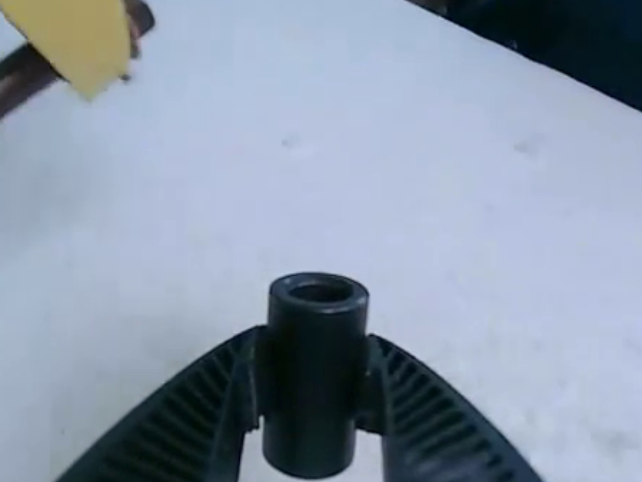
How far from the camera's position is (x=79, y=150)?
12.75 inches

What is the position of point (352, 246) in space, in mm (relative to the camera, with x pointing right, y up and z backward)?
(15, -3, -307)

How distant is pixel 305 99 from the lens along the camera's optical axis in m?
0.391

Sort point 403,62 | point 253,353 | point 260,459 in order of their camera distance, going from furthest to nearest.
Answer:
point 403,62, point 260,459, point 253,353

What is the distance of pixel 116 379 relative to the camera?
9.57 inches

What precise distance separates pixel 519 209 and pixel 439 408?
0.259 metres

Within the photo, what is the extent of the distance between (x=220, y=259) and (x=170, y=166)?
0.067 metres

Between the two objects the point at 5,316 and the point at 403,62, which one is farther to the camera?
the point at 403,62

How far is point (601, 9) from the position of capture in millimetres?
516

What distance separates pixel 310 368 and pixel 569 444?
16.5 centimetres

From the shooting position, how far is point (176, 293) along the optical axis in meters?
0.273

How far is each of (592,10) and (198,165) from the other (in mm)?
372

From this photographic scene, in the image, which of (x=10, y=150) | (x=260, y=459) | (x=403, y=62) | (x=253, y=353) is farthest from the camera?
(x=403, y=62)

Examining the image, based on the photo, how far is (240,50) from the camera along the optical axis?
0.416 meters

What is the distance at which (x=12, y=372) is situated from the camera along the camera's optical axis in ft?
0.784

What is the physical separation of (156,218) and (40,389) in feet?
0.311

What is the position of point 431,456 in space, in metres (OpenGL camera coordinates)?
(0.016, -0.031, -0.093)

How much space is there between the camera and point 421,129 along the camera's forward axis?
0.387 m

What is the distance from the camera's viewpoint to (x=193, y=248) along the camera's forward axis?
0.292 m

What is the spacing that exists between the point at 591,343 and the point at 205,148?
0.697 feet

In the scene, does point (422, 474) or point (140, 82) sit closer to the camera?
point (422, 474)

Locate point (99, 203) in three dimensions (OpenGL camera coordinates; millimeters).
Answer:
(-102, 17, -302)

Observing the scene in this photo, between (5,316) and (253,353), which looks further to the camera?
(5,316)
